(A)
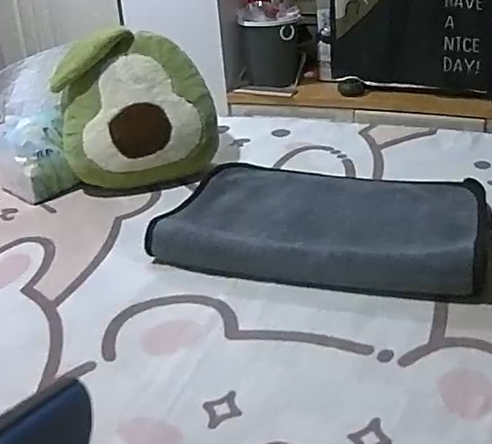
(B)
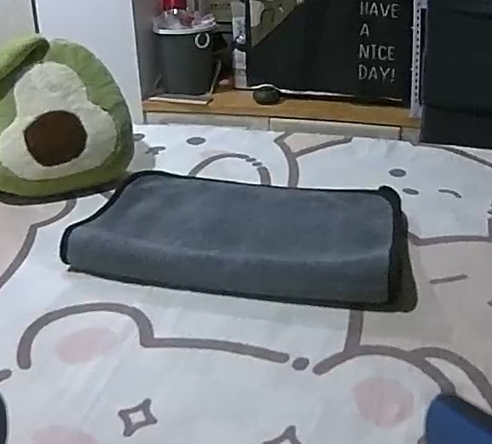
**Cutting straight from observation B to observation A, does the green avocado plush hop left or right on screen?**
Right

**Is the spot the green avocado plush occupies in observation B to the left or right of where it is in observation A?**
Left

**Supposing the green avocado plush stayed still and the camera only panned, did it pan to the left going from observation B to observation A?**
Yes

